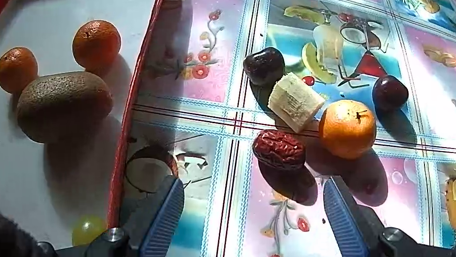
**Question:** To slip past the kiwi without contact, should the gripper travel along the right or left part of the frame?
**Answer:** right

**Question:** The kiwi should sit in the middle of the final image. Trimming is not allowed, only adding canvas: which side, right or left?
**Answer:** left

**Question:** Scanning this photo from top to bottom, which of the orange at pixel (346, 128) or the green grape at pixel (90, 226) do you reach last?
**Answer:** the green grape

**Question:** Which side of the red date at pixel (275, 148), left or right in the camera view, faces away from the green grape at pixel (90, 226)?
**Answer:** right

